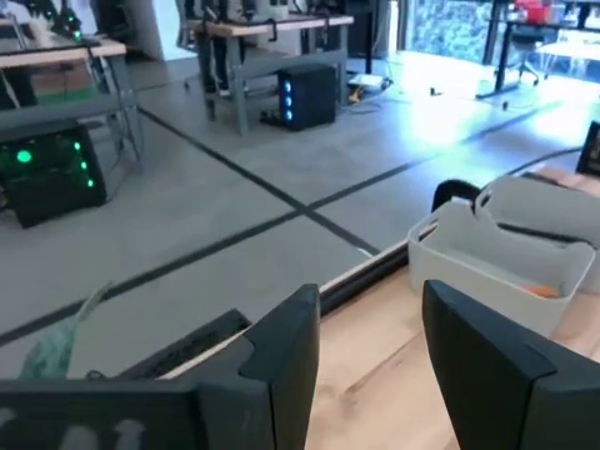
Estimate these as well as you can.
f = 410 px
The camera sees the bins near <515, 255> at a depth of 53 centimetres.
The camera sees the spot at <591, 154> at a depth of 210 centimetres.
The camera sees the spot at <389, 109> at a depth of 385 centimetres.
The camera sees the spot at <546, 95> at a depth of 401 centimetres.
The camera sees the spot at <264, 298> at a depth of 173 centimetres.
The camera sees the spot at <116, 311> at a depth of 172 centimetres.
